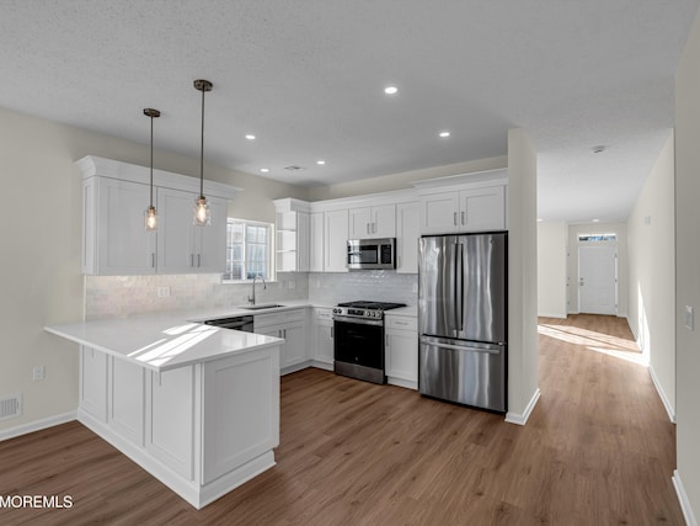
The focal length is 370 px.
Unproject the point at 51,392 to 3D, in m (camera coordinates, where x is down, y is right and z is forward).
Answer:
(1.18, -2.74, 3.37)

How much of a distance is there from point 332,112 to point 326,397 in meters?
2.97

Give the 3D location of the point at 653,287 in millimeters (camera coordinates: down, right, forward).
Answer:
(330, 4084, 5111)

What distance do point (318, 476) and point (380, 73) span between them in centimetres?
284

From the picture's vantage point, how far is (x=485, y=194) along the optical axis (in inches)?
155

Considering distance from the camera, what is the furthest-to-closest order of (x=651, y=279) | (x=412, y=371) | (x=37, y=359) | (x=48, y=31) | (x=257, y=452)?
(x=651, y=279) > (x=412, y=371) > (x=37, y=359) > (x=257, y=452) > (x=48, y=31)

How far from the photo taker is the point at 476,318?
3.84m

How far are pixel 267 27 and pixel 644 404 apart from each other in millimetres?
5046

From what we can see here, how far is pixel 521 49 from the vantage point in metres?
2.31

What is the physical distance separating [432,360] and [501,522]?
202 centimetres

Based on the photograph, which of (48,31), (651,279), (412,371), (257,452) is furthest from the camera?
(651,279)

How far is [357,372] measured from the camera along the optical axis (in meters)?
4.84

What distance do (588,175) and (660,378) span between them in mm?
2718

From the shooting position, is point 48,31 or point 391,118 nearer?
point 48,31

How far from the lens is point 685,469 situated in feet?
7.73

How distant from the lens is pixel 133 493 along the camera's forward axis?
239 centimetres

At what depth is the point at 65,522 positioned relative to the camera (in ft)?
6.95

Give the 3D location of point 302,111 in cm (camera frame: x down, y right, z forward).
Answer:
(-130, -42, 321)

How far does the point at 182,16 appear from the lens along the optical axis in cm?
198

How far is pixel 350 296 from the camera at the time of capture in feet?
18.7

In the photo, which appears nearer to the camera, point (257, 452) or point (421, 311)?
point (257, 452)

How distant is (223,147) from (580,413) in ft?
15.4
